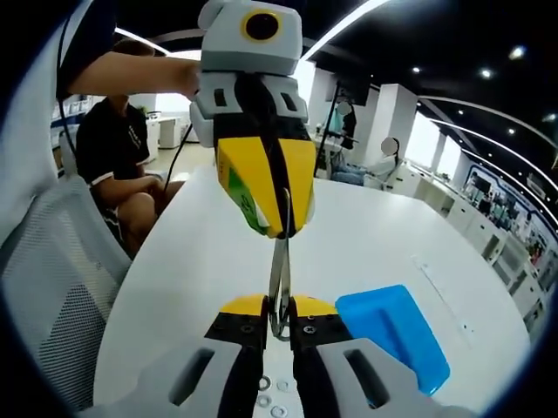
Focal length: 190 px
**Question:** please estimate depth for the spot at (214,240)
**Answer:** roughly 29.9 centimeters

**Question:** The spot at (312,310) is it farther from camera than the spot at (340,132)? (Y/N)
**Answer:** N

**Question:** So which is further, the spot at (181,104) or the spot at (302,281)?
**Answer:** the spot at (181,104)

